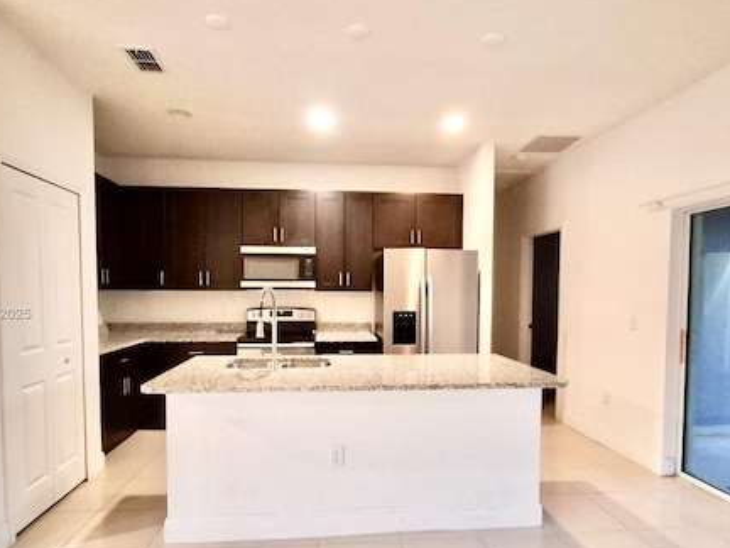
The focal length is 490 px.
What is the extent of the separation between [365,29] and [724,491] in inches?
142

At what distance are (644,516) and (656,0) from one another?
109 inches

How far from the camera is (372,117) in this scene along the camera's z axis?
3.93 metres

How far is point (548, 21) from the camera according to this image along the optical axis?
2.60m

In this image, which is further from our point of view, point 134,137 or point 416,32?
point 134,137

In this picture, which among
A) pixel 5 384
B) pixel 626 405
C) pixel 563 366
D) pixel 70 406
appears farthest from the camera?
pixel 563 366

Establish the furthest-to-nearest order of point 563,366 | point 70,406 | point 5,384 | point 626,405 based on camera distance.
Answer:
point 563,366
point 626,405
point 70,406
point 5,384

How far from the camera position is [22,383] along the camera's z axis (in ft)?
8.58

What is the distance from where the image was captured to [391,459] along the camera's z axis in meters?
2.61

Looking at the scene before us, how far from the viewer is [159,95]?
350 centimetres

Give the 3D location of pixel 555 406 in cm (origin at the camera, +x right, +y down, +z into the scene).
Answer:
(210, 149, 533)

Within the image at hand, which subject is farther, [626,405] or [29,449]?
[626,405]

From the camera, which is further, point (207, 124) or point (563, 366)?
point (563, 366)

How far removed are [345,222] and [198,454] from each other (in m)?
3.08

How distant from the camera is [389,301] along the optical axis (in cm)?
447

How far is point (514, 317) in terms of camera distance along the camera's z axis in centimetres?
611

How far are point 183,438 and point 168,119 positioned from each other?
2.63 metres

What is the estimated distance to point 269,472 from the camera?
8.30 feet

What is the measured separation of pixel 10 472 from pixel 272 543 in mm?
1439

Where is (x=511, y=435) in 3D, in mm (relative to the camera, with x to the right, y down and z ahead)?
(826, 922, 2706)

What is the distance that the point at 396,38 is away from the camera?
9.06 feet

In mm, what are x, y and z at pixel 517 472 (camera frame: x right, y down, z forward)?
(870, 1138, 2704)

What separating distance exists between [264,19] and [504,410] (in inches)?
95.7
